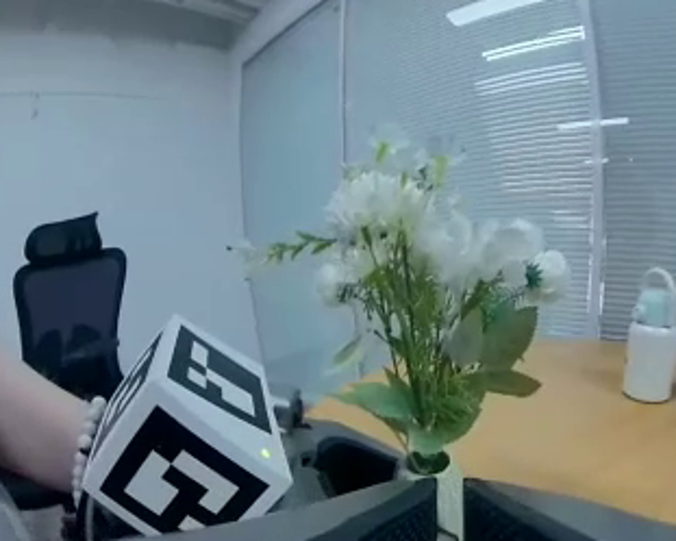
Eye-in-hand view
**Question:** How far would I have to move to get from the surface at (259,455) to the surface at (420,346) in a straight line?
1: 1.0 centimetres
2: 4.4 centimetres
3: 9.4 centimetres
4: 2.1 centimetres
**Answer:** 3: 9.4 centimetres

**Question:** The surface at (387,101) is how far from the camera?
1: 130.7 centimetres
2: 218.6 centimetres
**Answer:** 1: 130.7 centimetres

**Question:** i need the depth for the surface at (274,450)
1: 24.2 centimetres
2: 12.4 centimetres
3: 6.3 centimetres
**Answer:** 2: 12.4 centimetres

